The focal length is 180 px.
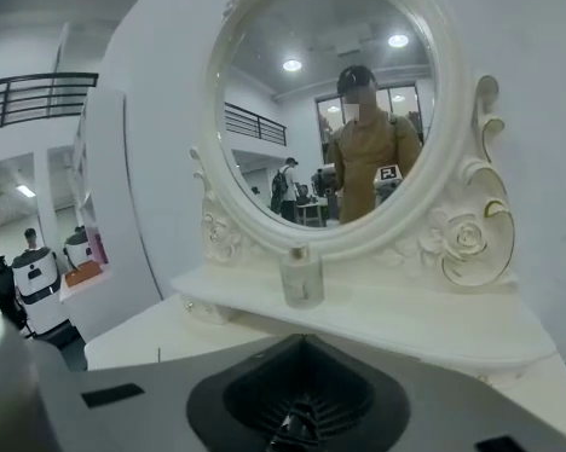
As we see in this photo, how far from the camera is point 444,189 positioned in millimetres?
199

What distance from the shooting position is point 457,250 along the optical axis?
0.196 meters

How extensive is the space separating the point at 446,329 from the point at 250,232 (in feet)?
1.276

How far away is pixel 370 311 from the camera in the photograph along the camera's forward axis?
22.7 cm

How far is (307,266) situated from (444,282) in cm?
22.3

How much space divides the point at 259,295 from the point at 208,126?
1.371 ft

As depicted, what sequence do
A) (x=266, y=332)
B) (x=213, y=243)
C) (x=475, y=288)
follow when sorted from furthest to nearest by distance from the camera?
(x=213, y=243)
(x=266, y=332)
(x=475, y=288)

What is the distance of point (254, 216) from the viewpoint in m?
0.400

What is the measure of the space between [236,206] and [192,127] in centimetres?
26.7

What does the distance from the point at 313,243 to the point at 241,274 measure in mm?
211

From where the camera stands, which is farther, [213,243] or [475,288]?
[213,243]

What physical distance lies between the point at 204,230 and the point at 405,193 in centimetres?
49.0

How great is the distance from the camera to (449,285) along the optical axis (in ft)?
0.686

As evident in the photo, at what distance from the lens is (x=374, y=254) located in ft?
0.904

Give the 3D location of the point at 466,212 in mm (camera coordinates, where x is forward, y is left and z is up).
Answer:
(185, -256, 27)

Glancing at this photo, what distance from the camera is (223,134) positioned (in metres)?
0.444

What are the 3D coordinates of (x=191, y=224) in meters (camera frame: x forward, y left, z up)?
(0.559, 0.288, 0.009)

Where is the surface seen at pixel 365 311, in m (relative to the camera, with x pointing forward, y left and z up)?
(0.230, -0.118, -0.123)

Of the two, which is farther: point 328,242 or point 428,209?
point 328,242

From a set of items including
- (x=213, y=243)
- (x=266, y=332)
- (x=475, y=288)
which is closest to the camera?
(x=475, y=288)

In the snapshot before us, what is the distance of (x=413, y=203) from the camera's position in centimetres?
23.0

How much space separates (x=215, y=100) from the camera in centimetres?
41.8
